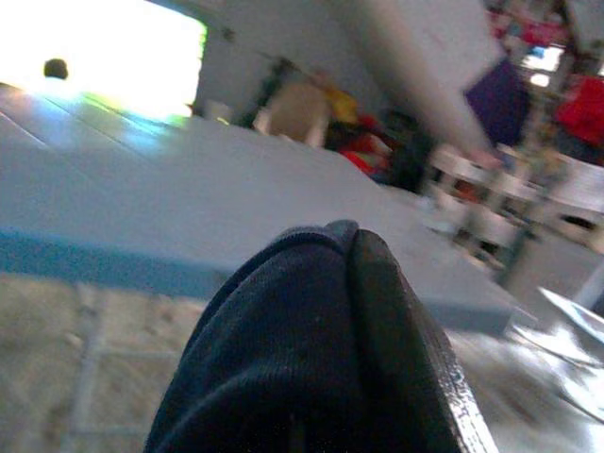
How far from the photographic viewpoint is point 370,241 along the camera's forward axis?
8.4 centimetres

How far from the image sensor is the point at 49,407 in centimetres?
92.1

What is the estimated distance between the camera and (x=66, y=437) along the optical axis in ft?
2.843

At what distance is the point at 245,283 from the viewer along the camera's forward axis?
0.237 ft

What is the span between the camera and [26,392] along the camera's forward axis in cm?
94.3

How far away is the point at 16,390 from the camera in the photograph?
938 millimetres

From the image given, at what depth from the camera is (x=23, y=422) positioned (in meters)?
0.872

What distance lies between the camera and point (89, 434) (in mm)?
886

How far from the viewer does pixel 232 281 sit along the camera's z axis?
0.256ft
